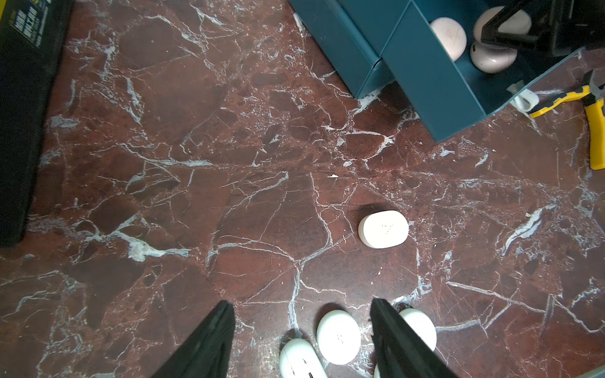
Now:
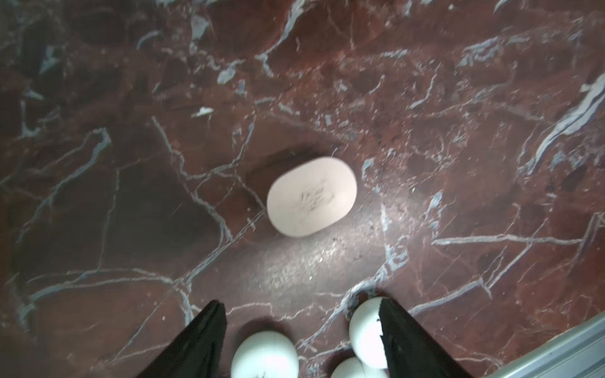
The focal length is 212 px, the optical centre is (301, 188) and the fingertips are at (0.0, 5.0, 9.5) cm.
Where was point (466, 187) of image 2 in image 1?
[465, 253]
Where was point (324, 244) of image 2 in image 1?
[382, 262]
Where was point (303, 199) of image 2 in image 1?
[382, 227]
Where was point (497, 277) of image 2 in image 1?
[490, 322]
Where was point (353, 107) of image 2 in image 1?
[405, 193]
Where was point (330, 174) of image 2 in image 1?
[396, 219]
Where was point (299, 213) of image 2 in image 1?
[379, 234]
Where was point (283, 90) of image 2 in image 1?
[372, 176]
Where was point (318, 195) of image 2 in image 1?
[390, 227]
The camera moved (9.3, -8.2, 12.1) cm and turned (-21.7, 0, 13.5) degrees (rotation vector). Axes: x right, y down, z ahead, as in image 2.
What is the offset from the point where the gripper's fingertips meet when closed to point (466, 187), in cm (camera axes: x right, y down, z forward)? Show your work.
In image 1: (465, 253)
Lens distortion: small, but non-square pixels can throw off triangulation
Depth ≈ 17.0 cm
Right of the camera = (x - centre x) · depth / focal length = (466 - 301) · 17.0 / 212 = 13.2 cm
Down from the camera = (y - centre y) · depth / focal length = (187 - 188) · 17.0 / 212 = -0.1 cm
From the fingertips = (right, down, depth) - fingertips = (13.2, -0.1, 17.0) - (0.0, 5.0, 9.5) = (13.2, -5.1, 7.5) cm
Is that point where the fingertips would close? no
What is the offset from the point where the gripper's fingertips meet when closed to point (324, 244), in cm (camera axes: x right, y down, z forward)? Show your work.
In image 1: (382, 262)
Lens distortion: small
Corrected for the turn = (382, 262) rotated by (21.7, 0, -13.5) degrees = (384, 160)
Parallax in y = 160 - 244 = -84 px
Pixels from centre = 160 - 188 = -28 px
Depth = (focal length · move down - pixels from centre · move ahead) / parallax = (212 · (-8.2) - (-28) · 12.1) / (-84) = (-1738.4 - (-338.8)) / (-84) = -1399.6 / (-84) = 16.7 cm
Right of the camera ≈ 1.8 cm
Down from the camera ≈ 4.1 cm
From the fingertips = (right, down, depth) - fingertips = (1.8, 4.1, 16.7) - (0.0, 5.0, 9.5) = (1.8, -0.9, 7.2) cm
Is that point where the fingertips would close? no
